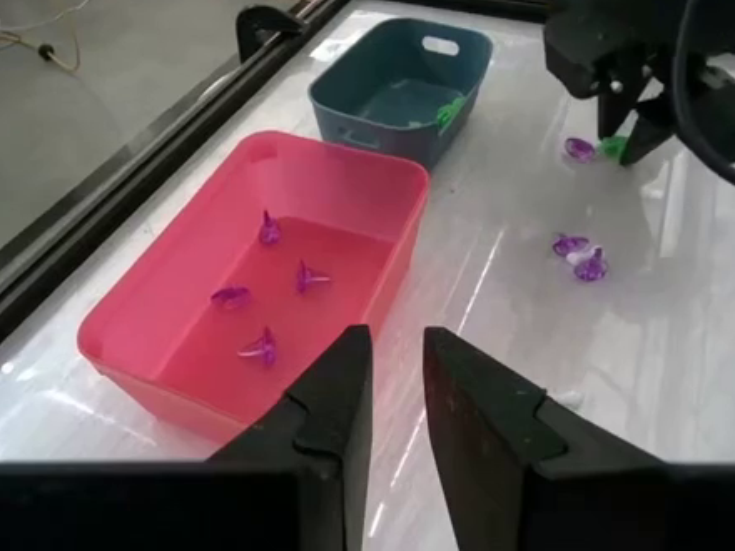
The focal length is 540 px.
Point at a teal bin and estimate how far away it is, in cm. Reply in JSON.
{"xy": [395, 94], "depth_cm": 48.5}
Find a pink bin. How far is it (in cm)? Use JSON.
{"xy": [161, 339], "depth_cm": 30.9}
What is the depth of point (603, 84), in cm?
31.8
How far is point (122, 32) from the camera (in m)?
2.469
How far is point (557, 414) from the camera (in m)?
0.069
